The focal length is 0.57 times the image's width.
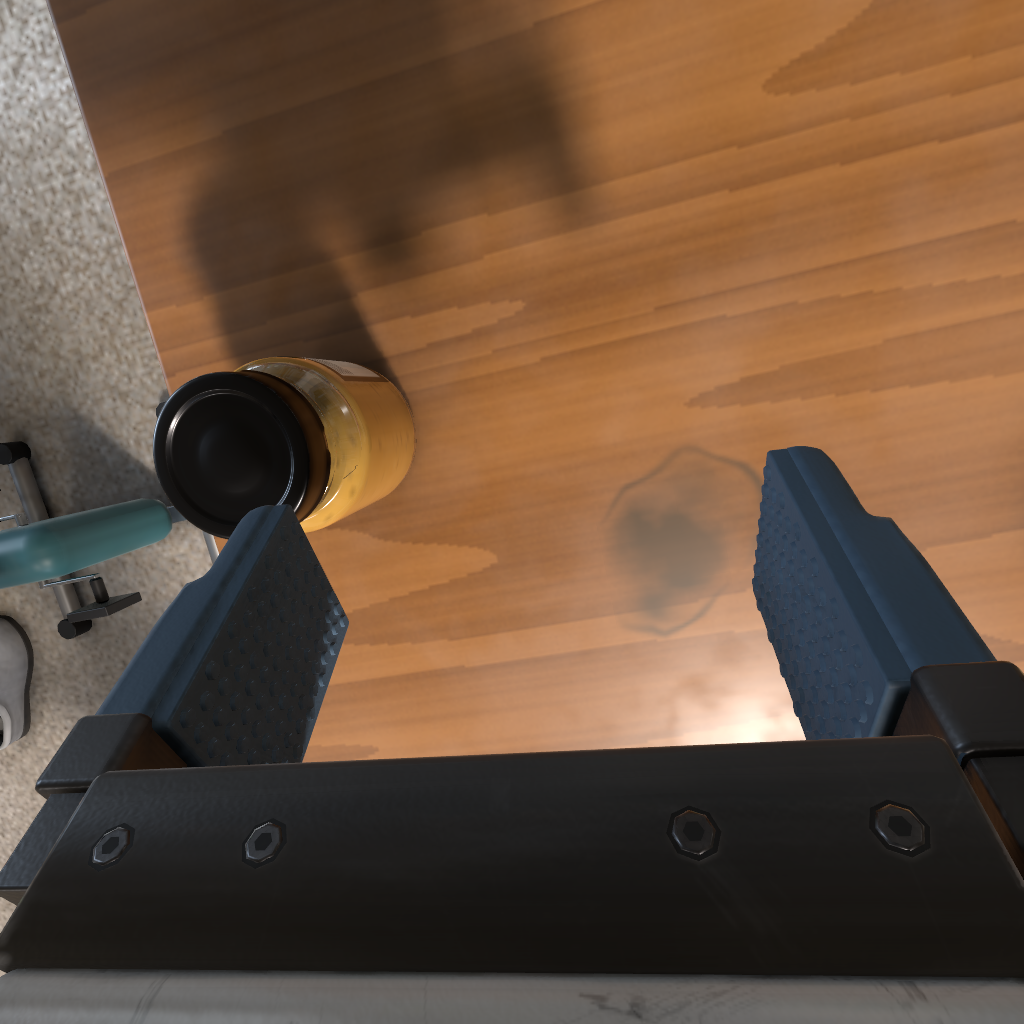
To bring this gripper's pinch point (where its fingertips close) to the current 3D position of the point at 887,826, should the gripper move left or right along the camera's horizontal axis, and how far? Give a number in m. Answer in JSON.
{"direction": "right", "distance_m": 0.030}

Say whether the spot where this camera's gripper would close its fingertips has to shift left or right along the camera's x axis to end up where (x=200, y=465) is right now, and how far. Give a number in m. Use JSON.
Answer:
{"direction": "left", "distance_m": 0.095}

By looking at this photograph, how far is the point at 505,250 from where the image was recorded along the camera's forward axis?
236mm

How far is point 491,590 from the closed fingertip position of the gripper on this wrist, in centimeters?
13.8

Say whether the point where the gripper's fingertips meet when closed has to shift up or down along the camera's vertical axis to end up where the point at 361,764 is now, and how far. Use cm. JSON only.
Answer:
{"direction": "down", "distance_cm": 2.1}

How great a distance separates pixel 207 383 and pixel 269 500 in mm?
36

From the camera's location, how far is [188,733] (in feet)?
0.295

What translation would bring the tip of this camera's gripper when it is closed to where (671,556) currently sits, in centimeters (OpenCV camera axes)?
(6.3, 1.1, 12.0)

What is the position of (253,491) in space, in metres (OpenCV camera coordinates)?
(-0.075, -0.006, 0.176)

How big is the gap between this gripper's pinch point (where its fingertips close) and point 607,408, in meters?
0.127

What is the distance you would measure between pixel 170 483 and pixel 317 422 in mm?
46

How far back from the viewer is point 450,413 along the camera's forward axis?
0.252 m

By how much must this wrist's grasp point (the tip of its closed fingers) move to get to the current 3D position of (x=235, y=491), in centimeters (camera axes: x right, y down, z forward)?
(-8.4, -1.4, 4.5)

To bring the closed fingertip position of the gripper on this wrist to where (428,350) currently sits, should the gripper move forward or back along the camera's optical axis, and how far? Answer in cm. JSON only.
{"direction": "forward", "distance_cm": 11.7}

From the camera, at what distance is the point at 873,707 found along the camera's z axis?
0.077 meters

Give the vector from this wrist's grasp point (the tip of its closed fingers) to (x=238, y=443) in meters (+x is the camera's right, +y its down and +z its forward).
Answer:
(-0.082, -0.027, 0.041)

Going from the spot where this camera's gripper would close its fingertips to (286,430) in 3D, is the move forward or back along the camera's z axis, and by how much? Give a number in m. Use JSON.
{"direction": "forward", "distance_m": 0.038}

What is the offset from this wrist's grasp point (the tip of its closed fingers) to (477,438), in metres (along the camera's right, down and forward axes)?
(-0.018, -0.038, 0.122)

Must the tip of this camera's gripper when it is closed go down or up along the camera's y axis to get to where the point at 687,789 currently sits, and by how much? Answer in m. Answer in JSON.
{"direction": "down", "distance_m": 0.020}
